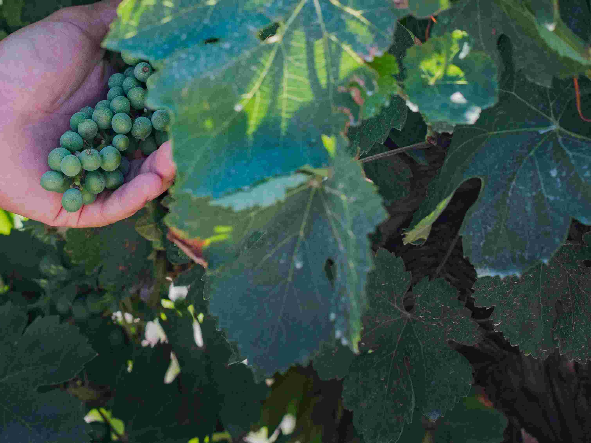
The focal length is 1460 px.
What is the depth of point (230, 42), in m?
0.582
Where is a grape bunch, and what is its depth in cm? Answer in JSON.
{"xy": [105, 139], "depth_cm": 76.9}
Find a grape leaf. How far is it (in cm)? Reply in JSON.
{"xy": [264, 21], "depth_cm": 58.5}
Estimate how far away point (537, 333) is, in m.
0.723
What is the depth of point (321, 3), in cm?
58.6
